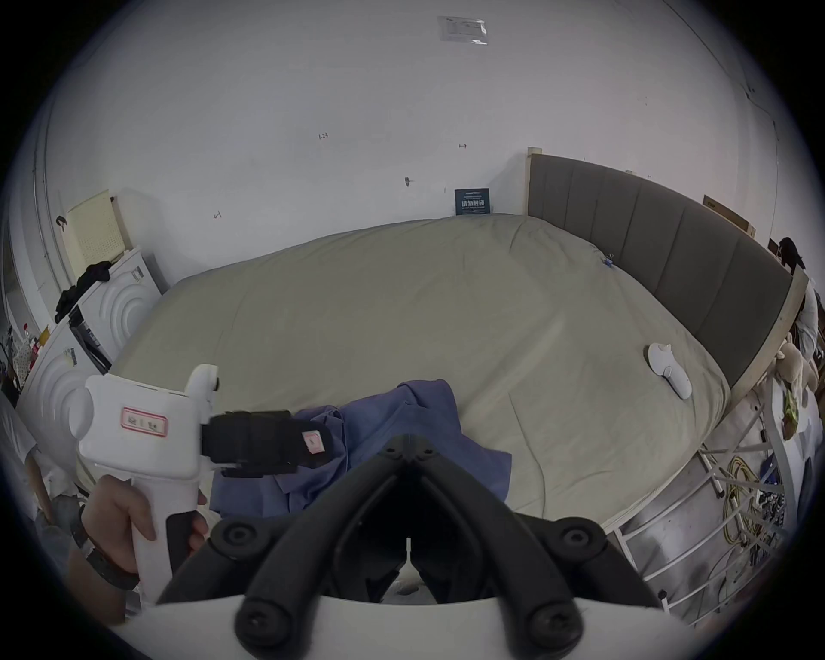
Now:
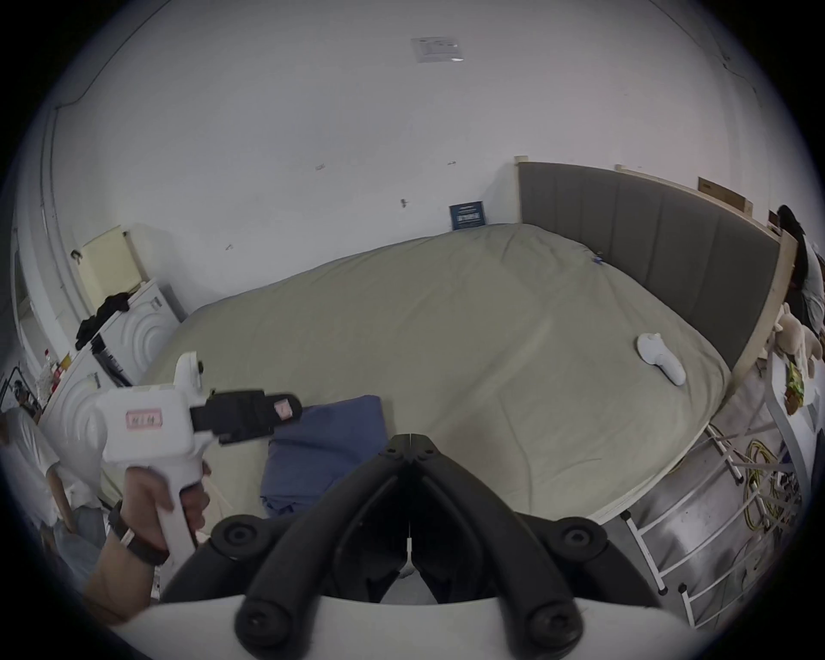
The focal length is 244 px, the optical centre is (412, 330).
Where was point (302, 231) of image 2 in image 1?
[297, 203]
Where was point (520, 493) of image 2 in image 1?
[536, 504]
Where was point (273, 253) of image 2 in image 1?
[264, 225]
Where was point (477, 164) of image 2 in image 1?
[488, 150]
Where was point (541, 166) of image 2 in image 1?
[555, 161]
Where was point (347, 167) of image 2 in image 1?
[351, 139]
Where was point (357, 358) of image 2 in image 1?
[353, 344]
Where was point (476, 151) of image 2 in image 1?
[489, 137]
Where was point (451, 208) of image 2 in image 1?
[457, 192]
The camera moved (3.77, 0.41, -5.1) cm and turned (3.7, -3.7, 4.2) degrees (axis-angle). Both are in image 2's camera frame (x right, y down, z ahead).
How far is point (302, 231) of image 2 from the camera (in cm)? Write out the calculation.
Match in image 1: (297, 203)
Lens distortion: too large to triangulate
Depth by eye ≈ 109.0 cm
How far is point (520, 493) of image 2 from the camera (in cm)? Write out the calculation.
Match in image 1: (536, 504)
Lens distortion: too large to triangulate
Depth by eye ≈ 25.1 cm
